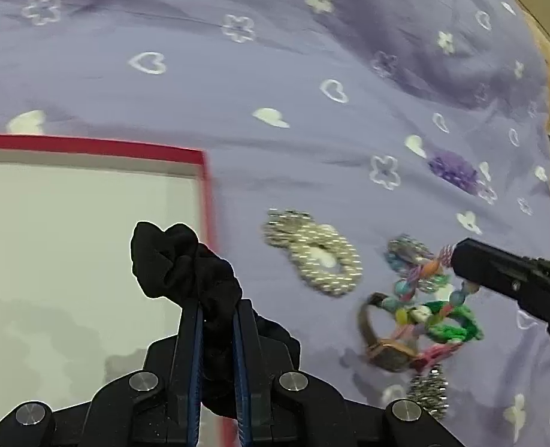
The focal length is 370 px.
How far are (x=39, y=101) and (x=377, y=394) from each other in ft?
1.246

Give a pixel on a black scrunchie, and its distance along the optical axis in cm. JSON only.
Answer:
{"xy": [186, 269], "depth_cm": 11.8}

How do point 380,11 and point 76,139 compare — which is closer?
point 76,139

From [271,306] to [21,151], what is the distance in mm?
232

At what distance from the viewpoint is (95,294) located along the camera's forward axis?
21.2 centimetres

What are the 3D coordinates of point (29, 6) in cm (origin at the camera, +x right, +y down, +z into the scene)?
(-25.8, -24.1, 28.8)

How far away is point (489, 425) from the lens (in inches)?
9.45

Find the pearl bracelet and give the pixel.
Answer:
[323, 257]

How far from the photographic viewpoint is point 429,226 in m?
0.390

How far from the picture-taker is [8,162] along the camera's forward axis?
244 mm

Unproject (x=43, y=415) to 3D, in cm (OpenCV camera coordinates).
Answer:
(-4.7, 4.1, 5.9)

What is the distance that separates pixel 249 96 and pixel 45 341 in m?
0.312

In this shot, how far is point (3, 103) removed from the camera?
10.35 inches

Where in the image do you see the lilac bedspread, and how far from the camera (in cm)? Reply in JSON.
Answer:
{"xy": [173, 20], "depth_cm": 38.4}

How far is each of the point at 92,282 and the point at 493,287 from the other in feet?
0.788

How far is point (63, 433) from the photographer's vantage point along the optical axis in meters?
0.060

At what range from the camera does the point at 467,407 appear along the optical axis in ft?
0.842

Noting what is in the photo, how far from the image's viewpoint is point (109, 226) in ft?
0.810

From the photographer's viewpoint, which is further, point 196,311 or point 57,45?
point 57,45

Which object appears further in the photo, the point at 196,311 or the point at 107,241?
the point at 107,241
